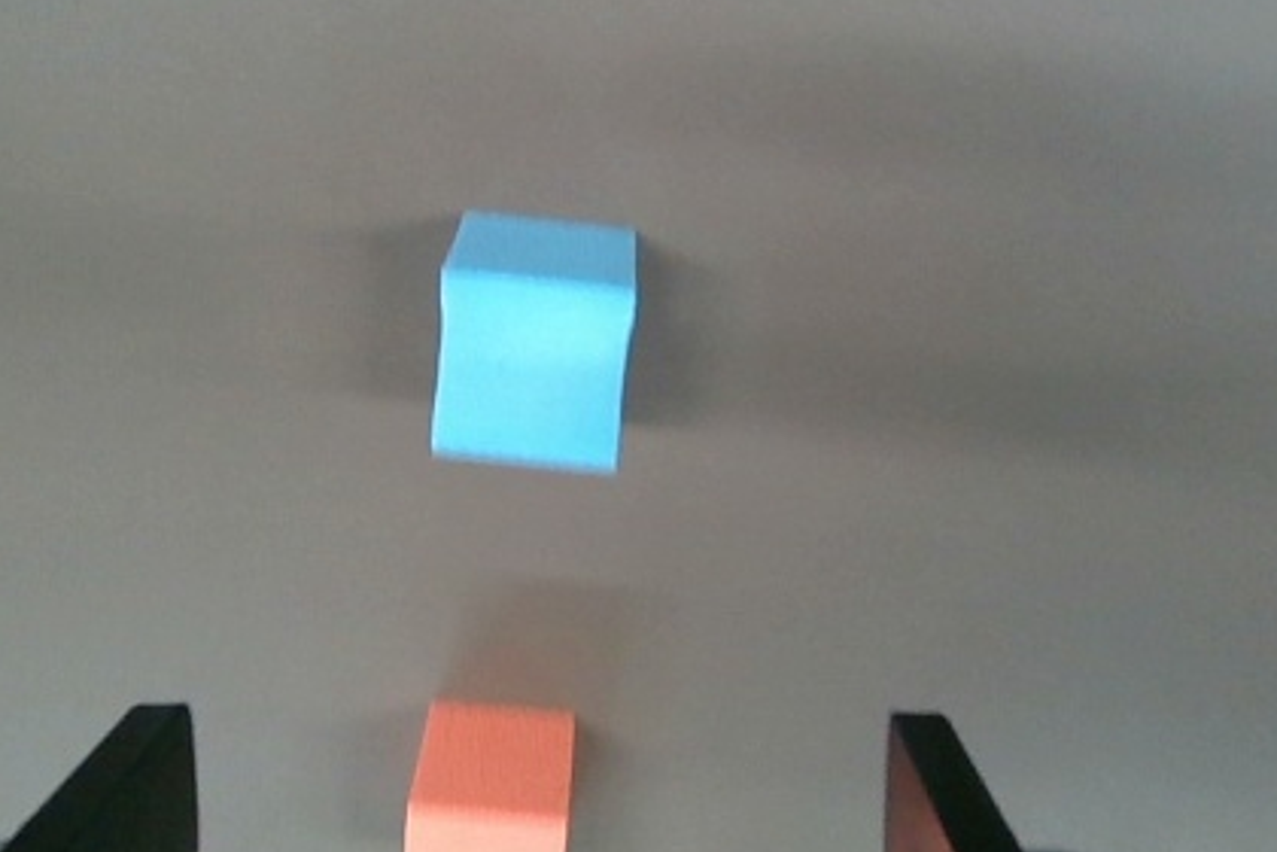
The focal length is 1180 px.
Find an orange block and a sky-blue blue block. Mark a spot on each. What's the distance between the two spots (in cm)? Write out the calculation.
Orange block: pixel (491, 777), depth ≈ 45.4 cm
Sky-blue blue block: pixel (539, 290), depth ≈ 35.7 cm
Difference in the image plane ≈ 18.9 cm
Depth difference = 45.4 - 35.7 = 9.7 cm
Total distance = √(difference in the image plane² + depth difference²) = √(18.9² + 9.7²) = 21.2 cm
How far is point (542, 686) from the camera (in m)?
0.48
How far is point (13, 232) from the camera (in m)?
0.41
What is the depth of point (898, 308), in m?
0.42
